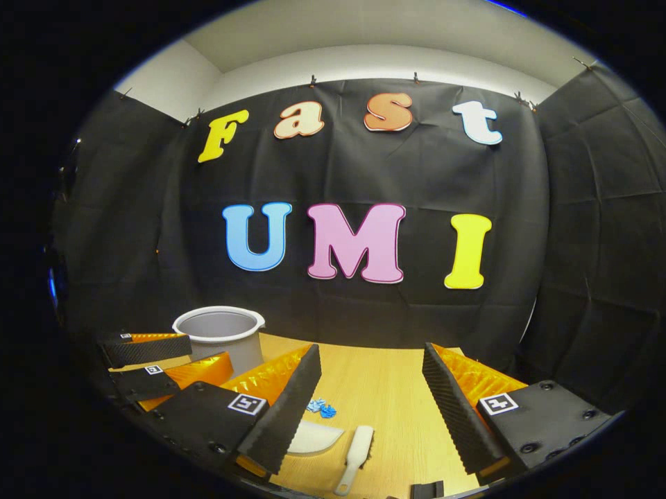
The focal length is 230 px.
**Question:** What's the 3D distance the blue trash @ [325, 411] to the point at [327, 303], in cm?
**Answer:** Approx. 48cm

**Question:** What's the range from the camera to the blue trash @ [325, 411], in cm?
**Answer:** Approx. 40cm

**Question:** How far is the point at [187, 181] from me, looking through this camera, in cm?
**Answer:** Approx. 101cm

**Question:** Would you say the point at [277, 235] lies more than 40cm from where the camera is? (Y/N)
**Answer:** Y

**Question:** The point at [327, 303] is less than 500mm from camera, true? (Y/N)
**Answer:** N

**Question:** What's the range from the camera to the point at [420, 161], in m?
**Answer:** Approx. 0.74m

